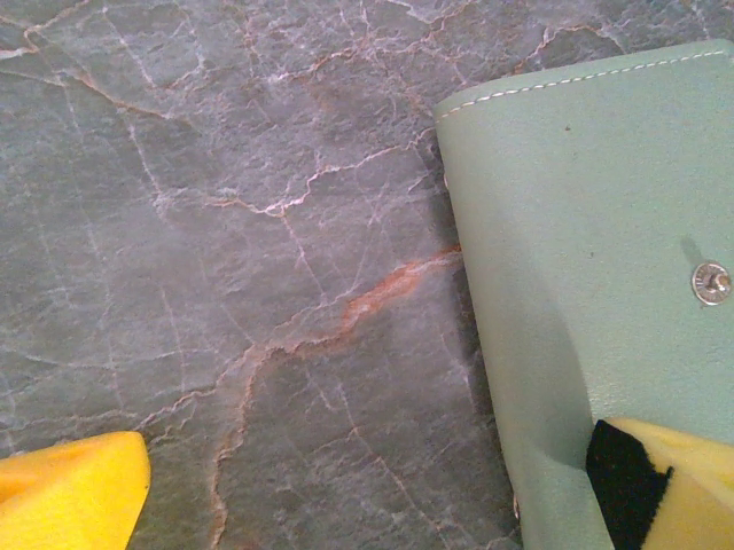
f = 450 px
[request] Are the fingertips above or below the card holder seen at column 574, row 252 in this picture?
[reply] In the picture, the fingertips are below the card holder seen at column 574, row 252.
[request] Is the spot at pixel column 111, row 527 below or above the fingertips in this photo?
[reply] The spot at pixel column 111, row 527 appears below the fingertips in the photo.
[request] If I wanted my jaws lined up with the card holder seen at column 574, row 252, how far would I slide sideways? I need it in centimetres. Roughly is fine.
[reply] For the card holder seen at column 574, row 252: 4 centimetres right.
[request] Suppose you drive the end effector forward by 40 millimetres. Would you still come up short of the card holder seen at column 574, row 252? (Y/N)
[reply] N.
